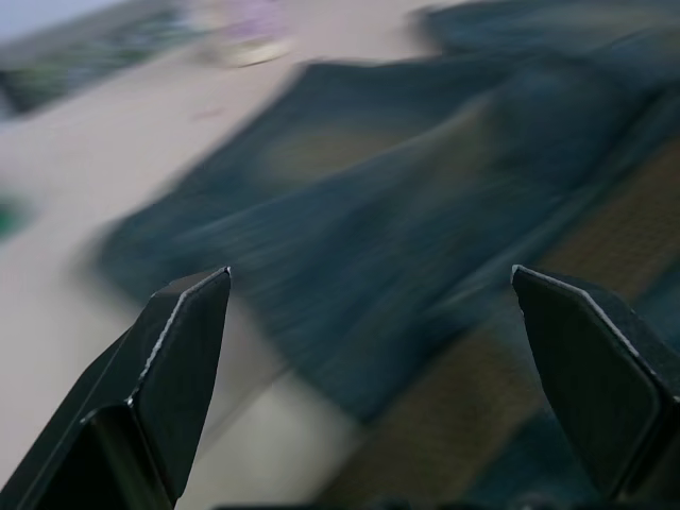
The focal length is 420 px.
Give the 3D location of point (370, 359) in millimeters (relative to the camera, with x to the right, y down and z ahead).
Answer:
(12, 39, 154)

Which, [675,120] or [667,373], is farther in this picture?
[675,120]

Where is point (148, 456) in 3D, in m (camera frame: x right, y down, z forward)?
(-0.028, 0.030, 0.061)

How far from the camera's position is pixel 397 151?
0.781 ft

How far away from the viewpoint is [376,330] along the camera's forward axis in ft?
0.532

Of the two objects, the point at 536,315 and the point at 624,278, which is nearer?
the point at 536,315

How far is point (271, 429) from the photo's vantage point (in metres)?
0.147

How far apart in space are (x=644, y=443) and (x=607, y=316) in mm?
20

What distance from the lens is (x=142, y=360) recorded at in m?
0.062

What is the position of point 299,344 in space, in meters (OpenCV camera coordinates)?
(-0.015, 0.035, 0.163)

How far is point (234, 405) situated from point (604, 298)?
5.08 inches

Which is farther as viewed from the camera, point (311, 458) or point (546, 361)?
point (311, 458)

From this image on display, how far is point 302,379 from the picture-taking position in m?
0.157

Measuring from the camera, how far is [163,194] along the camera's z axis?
27.1cm

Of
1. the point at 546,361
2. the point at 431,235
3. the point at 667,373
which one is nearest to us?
the point at 667,373

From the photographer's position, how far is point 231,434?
0.149 m

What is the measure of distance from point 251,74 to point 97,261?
9.72 inches

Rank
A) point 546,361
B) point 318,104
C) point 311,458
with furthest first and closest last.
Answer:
point 318,104
point 311,458
point 546,361

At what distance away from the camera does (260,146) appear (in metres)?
0.291

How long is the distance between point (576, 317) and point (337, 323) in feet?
0.338

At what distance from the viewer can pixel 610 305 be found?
72 mm
